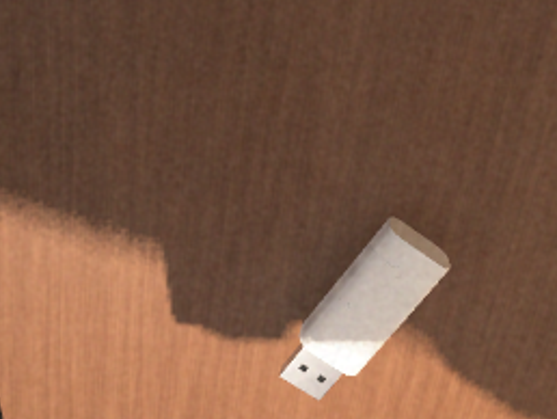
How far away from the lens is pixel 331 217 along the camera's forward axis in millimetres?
153

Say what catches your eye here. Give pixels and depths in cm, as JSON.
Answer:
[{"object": "USB stick", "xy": [365, 307], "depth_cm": 14.8}]

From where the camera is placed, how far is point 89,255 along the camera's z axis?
0.544 ft

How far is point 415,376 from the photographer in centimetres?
16.6

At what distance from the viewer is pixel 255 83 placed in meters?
0.144

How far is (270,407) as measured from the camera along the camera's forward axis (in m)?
0.175

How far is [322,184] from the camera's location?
15.0cm
